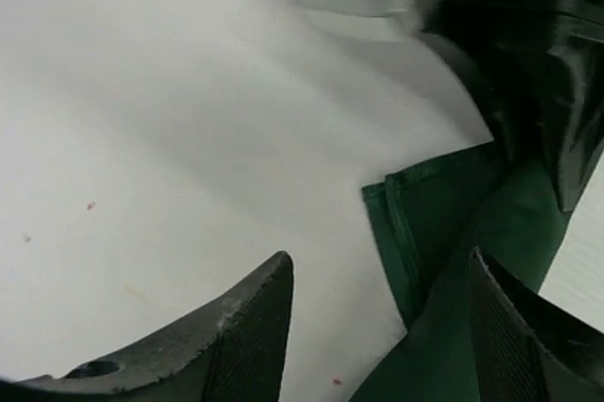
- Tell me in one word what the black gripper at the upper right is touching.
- Cloth
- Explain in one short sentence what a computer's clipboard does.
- It temporarily stores copied or cut data so it can be pasted elsewhere.
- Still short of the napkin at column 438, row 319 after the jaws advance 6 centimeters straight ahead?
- No
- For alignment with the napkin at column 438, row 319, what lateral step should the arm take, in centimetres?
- Right by 2.5 centimeters
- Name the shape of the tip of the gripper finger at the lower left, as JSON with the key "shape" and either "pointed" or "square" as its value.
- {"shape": "pointed"}
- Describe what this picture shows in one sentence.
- A dark green hemmed cloth lies on a white surface, with a black gripper at its upper end and two dark gripper fingers reaching in from the bottom of the view.
